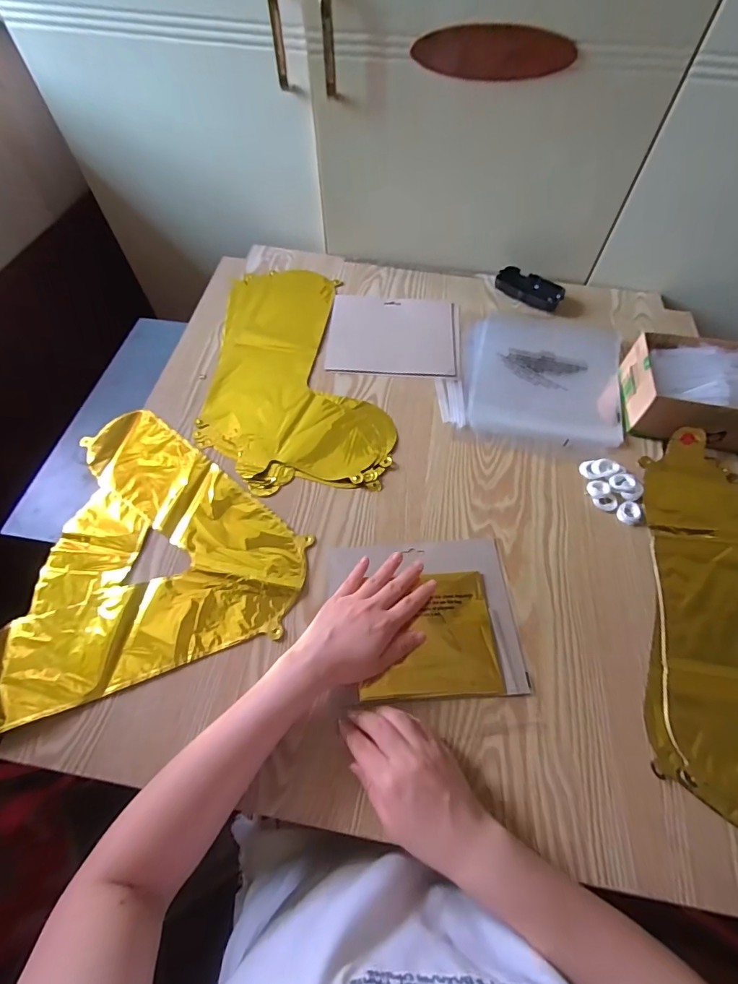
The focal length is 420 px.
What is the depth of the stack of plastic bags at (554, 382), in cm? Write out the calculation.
Endpoints: (465, 382), (618, 382)
True size ≈ 22.7 cm
Size in the image = 618 - 465 = 153 px
Depth = focal length × true size / size in the image = 420 × 22.7 / 153 = 62.3 cm
